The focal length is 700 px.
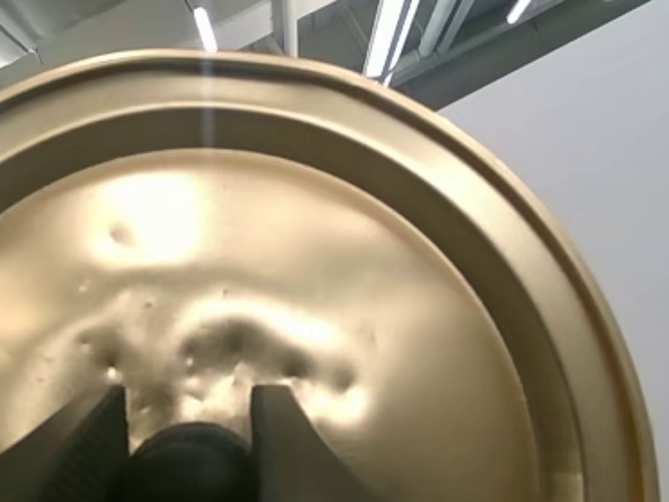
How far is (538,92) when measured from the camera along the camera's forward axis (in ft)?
1.89

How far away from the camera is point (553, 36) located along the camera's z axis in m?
4.78

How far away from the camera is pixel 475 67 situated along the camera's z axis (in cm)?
481.0

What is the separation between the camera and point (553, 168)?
0.55 meters

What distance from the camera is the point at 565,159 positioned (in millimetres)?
554

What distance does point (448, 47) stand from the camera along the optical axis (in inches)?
190.88

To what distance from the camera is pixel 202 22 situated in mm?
3077
